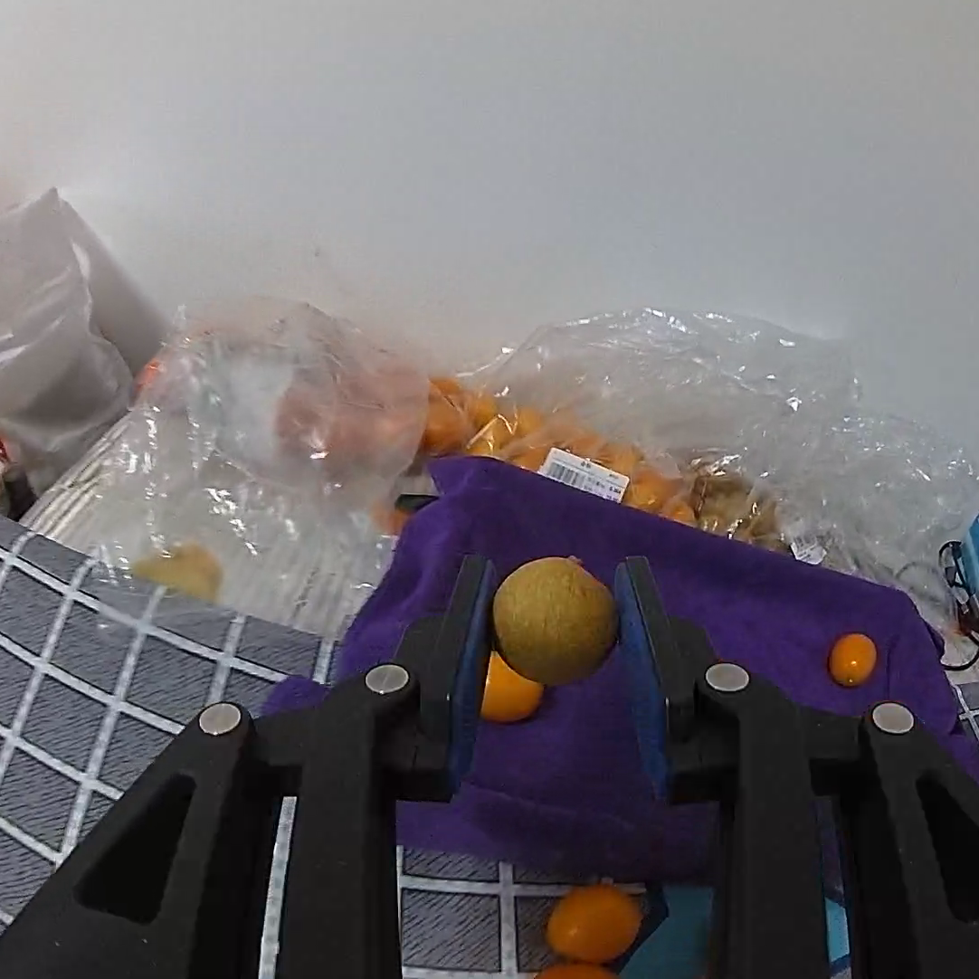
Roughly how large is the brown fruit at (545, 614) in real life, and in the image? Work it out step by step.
Real size ≈ 2.6 cm
Edge pixels: (504, 579), (601, 663)
Size in pixels = √((601 - 504)² + (663 - 579)²) = 128 px
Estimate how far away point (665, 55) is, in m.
0.336
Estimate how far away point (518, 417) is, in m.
0.382
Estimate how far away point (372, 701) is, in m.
0.071
